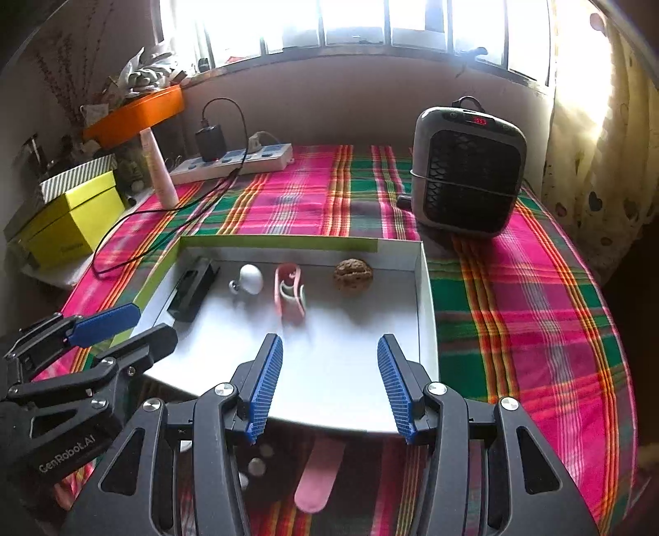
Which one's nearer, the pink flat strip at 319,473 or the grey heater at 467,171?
It's the pink flat strip.
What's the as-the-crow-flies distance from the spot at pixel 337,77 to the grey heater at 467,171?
Close to 41.0 cm.
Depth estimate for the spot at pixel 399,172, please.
Roughly 36.7 cm.
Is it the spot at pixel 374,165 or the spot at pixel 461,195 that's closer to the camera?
The spot at pixel 461,195.
